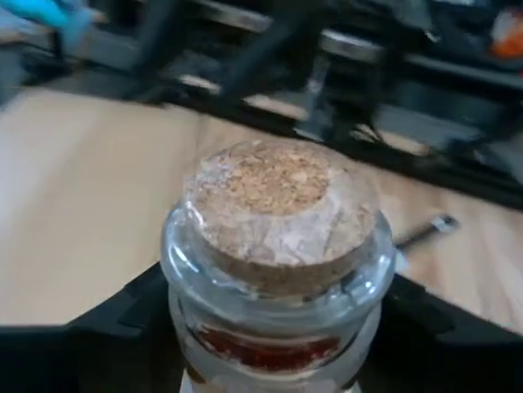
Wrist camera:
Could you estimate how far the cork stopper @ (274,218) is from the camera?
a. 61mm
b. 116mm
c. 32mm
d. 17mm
a
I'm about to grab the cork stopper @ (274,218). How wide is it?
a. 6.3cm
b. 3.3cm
b
